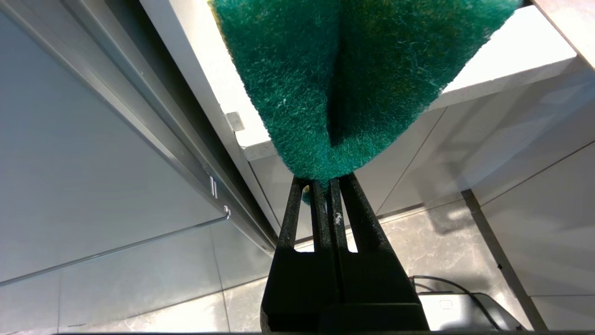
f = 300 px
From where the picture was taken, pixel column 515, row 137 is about 70.3 cm away.
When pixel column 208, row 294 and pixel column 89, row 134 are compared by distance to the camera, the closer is pixel column 89, row 134.
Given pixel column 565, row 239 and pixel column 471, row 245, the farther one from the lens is pixel column 471, row 245.
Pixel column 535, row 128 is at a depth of 67.4 cm.
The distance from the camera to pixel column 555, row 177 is 72.4 cm.
